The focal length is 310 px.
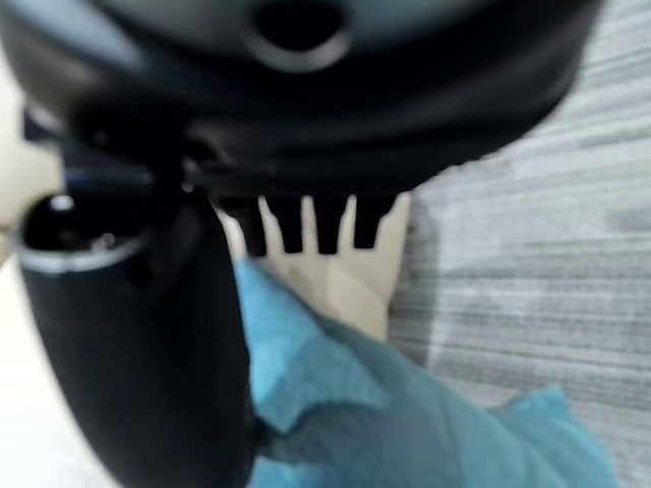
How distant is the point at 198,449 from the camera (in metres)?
0.089

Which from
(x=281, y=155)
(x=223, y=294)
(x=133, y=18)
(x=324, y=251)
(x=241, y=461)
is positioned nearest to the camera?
(x=133, y=18)

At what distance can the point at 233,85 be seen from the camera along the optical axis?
0.047m

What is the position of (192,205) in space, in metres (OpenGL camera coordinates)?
(-0.030, 0.011, -0.069)

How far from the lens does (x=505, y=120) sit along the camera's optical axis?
0.060 m

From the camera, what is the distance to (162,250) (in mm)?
62

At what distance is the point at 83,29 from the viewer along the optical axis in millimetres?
40

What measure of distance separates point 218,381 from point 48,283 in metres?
0.049

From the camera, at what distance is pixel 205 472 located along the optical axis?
9.5 cm

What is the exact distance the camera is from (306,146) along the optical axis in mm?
61

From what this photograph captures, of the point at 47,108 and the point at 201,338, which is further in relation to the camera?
the point at 201,338

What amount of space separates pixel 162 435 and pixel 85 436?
0.019 m

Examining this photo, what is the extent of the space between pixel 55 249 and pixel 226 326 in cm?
4.2

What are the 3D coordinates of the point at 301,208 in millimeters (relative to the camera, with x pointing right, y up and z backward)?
(-10, 20, -136)

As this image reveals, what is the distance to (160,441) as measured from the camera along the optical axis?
0.267 ft

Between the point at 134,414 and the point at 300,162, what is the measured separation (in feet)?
0.237

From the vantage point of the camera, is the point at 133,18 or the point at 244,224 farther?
the point at 244,224

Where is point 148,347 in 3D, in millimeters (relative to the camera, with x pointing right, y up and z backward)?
(-38, -20, -66)

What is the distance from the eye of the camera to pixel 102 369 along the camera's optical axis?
0.218ft

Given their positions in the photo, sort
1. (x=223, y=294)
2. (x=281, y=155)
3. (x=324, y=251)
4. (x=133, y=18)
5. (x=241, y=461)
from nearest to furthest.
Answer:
(x=133, y=18) < (x=281, y=155) < (x=223, y=294) < (x=241, y=461) < (x=324, y=251)

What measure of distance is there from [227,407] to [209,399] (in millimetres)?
11

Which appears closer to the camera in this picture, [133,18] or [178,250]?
[133,18]

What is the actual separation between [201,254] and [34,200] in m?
0.032
